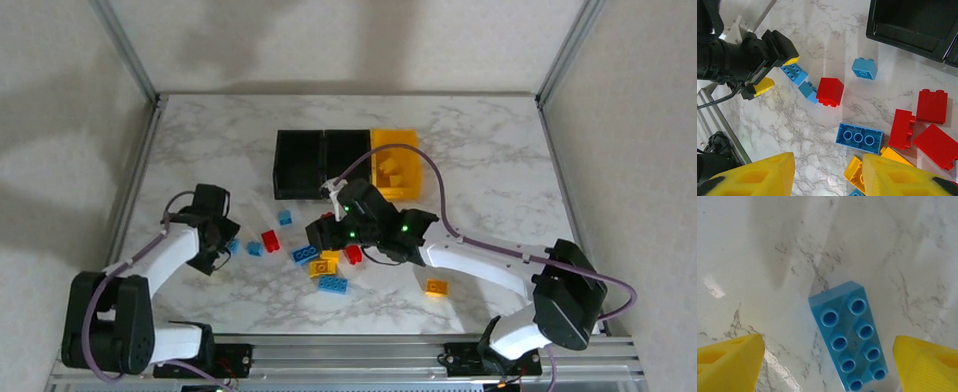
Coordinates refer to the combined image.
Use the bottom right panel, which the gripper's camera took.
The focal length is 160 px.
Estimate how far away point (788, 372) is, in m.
0.113
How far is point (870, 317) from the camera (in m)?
0.091
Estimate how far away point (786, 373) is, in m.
0.112
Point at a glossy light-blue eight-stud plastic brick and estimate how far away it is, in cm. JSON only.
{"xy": [850, 337], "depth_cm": 9.1}
